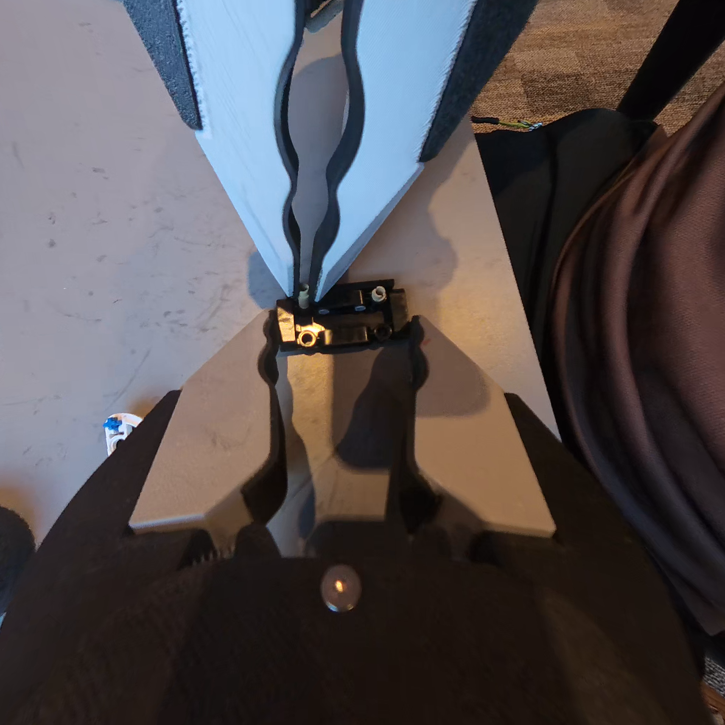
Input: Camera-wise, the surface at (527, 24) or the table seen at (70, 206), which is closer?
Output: table seen at (70, 206)
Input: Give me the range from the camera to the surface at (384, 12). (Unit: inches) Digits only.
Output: 2.8
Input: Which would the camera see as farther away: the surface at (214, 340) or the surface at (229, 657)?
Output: surface at (214, 340)
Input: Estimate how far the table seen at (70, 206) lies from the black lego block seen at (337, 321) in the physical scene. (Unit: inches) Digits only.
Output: 5.5
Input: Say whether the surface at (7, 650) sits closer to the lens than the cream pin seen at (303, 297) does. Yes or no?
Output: yes
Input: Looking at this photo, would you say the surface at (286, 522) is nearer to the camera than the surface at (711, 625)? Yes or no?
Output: yes
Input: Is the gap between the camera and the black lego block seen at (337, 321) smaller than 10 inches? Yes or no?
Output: yes
